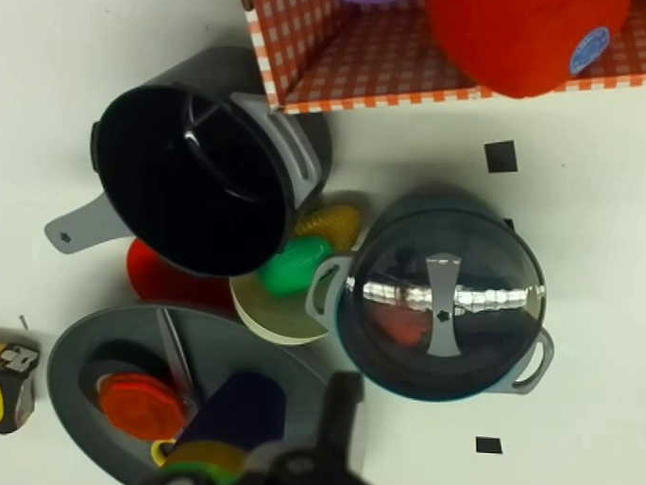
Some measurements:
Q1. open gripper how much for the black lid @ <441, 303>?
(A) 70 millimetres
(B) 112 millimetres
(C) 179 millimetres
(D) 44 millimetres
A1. (B) 112 millimetres

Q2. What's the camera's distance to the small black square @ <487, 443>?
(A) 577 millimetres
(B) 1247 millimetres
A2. (A) 577 millimetres

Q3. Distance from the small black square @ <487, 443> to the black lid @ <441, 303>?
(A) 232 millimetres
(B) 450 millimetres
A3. (A) 232 millimetres

